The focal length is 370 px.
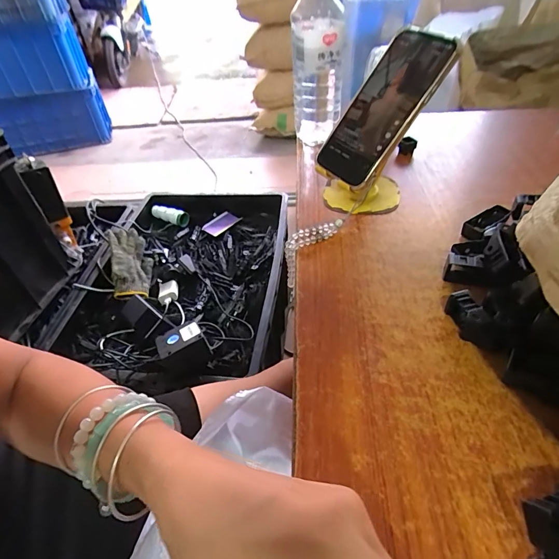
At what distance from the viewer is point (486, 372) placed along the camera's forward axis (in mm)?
279

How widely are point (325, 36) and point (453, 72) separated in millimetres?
363

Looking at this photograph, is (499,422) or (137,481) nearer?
(137,481)

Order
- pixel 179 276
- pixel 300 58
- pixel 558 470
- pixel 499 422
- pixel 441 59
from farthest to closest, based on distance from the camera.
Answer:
pixel 179 276 → pixel 300 58 → pixel 441 59 → pixel 499 422 → pixel 558 470

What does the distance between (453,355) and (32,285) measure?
30.06 inches

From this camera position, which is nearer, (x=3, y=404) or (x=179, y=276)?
(x=3, y=404)

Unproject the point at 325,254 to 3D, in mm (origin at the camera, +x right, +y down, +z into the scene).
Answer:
(48, -26, 386)

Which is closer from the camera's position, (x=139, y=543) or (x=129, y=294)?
(x=139, y=543)

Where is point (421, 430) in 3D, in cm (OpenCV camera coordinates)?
(9.6, 10.2, 25.0)

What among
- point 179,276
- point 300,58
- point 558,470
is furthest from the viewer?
point 179,276

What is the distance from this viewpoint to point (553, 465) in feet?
0.75

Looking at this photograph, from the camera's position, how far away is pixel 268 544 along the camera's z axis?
0.13 meters

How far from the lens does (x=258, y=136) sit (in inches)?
79.75

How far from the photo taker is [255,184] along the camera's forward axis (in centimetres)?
181.6

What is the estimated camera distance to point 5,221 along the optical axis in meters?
0.66

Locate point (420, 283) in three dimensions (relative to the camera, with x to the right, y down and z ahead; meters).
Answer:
(0.133, 0.004, 0.348)

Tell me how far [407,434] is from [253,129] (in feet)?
6.50

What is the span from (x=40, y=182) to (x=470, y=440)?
925 millimetres

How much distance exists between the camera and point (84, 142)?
2.06 metres

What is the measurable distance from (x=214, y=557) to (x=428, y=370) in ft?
0.67

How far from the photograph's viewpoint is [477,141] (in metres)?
0.54

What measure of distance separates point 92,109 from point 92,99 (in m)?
0.05

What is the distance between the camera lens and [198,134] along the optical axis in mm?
2164
